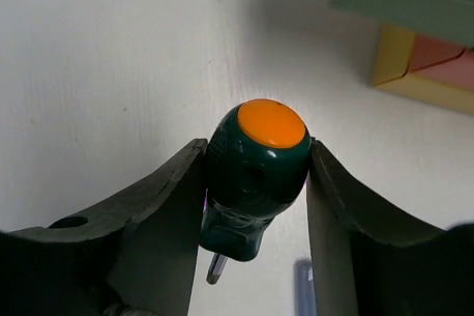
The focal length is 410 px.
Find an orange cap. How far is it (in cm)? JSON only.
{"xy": [270, 123], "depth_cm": 12.5}
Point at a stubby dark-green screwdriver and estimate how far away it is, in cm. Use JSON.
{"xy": [257, 160], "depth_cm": 12.2}
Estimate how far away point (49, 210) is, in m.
0.331
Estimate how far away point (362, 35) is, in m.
0.407
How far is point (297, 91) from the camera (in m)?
0.386
